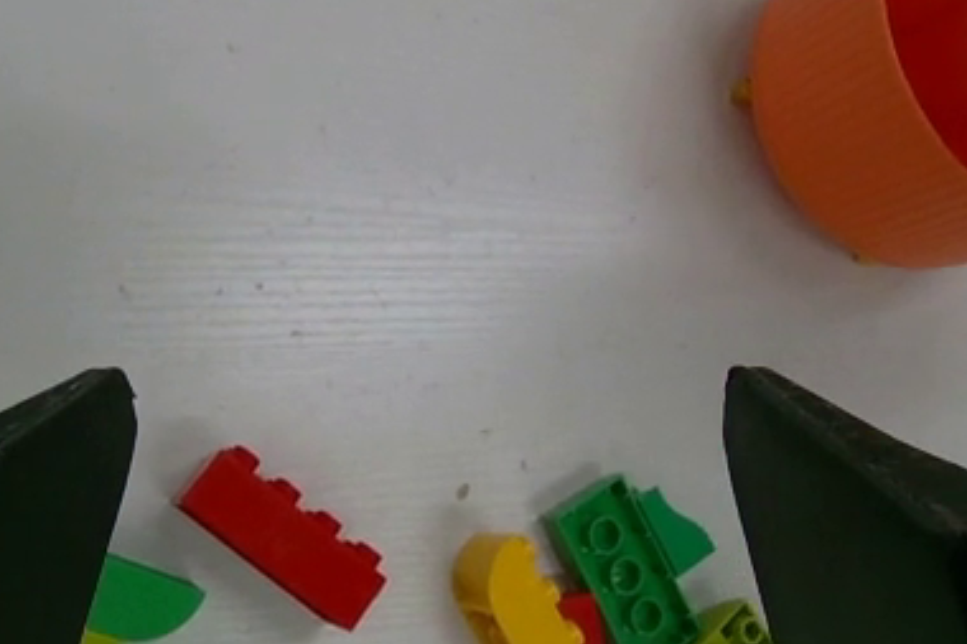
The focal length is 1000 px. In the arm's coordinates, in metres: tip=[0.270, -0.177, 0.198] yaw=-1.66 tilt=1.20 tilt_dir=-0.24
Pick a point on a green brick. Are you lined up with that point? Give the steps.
Green brick: pixel (601, 535)
Where the gripper would land, going straight down: (246, 476)
Error right in the image ≈ 0.129 m
Error up in the image ≈ -0.016 m
Image right, in the arm's axes = (cos(yaw), sin(yaw)) = (cos(-1.66), sin(-1.66)) = (-0.089, -0.996)
Image up, in the arm's axes = (-sin(yaw), cos(yaw)) = (0.996, -0.089)
Move = error right * image right + error up * image up = 0.129 * (-0.089, -0.996) + (-0.016) * (0.996, -0.089) = (-0.027, -0.127) m
Target = tip + move = (0.270, -0.177) + (-0.027, -0.127) = (0.243, -0.304) m
Length of the move = sqrt((-0.027)^2 + (-0.127)^2) = 0.130 m
Lined up (within 0.02 m)? 0.130 >= 0.02, so no
